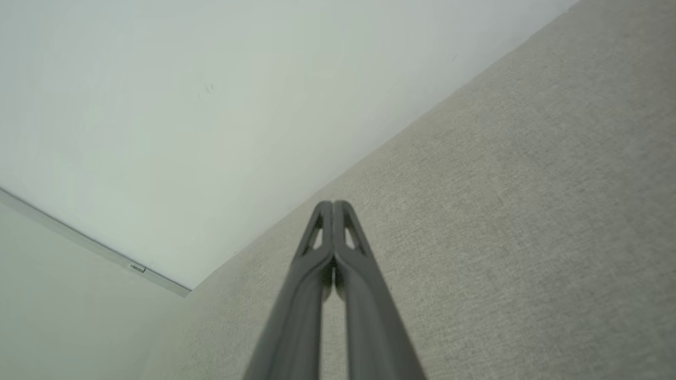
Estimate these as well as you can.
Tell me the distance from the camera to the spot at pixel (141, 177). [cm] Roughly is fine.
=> 75cm
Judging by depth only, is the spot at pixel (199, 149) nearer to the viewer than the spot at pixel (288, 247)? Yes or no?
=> No
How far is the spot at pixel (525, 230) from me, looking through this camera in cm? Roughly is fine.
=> 21cm
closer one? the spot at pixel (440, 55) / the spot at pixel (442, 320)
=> The spot at pixel (442, 320)
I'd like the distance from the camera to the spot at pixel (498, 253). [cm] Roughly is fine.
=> 21cm
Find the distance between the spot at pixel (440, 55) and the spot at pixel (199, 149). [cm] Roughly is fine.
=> 54cm
